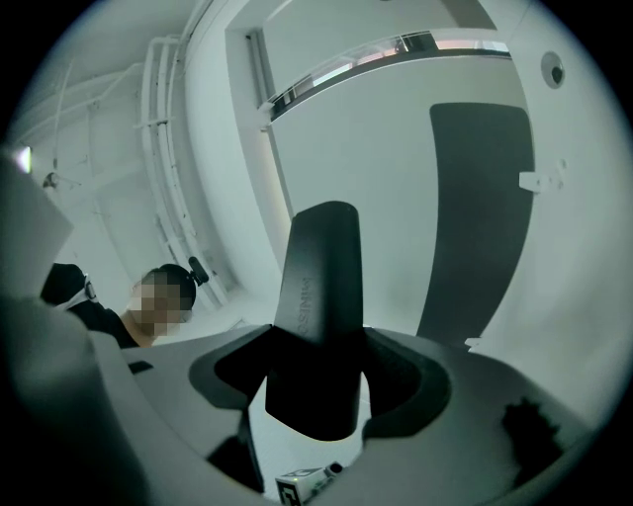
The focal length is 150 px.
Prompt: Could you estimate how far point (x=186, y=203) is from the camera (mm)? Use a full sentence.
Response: The z-distance from the camera to point (x=186, y=203) is 1245 mm.

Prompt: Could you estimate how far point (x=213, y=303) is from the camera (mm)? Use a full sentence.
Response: The z-distance from the camera to point (x=213, y=303) is 1536 mm.

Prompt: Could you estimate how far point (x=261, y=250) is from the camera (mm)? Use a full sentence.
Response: The z-distance from the camera to point (x=261, y=250) is 975 mm.

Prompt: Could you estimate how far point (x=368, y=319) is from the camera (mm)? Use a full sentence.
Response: The z-distance from the camera to point (x=368, y=319) is 903 mm.

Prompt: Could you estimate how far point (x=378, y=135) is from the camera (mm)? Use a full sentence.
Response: The z-distance from the camera to point (x=378, y=135) is 434 mm.

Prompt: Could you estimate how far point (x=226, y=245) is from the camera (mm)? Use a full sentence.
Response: The z-distance from the camera to point (x=226, y=245) is 1483 mm.

